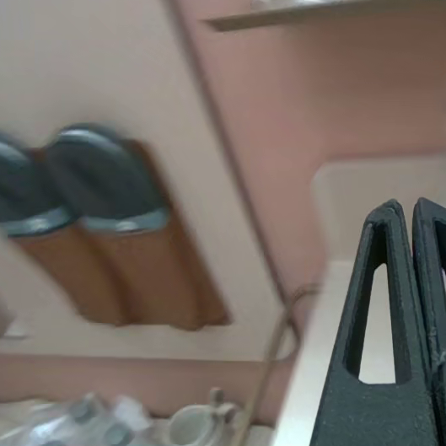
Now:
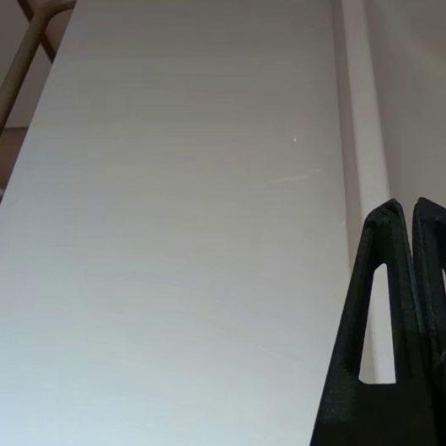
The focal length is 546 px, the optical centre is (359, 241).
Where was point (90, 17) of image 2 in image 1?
[328, 314]
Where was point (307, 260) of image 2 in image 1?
out of view
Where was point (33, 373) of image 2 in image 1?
out of view
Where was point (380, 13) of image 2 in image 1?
out of view
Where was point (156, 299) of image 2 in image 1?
out of view
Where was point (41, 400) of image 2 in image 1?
out of view
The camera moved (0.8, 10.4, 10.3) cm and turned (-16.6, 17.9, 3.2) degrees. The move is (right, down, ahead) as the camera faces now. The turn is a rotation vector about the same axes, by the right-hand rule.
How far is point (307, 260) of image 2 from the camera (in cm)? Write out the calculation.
Match in image 1: out of view, so can't triangulate
Depth by eye ~ 32.2 cm
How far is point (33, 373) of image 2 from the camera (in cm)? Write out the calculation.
Match in image 1: out of view, so can't triangulate
Depth by eye ~ 27.2 cm
